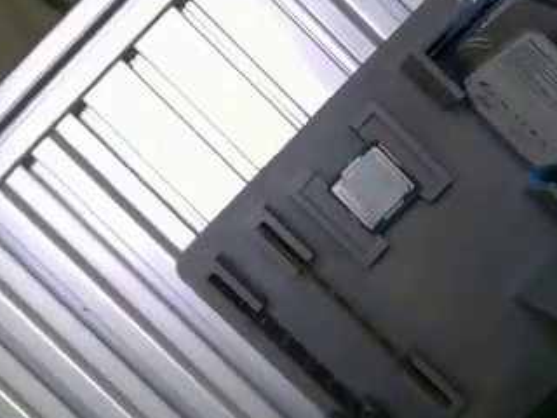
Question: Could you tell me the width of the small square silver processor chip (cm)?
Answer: about 3.5 cm

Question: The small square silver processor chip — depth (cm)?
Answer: about 35.2 cm

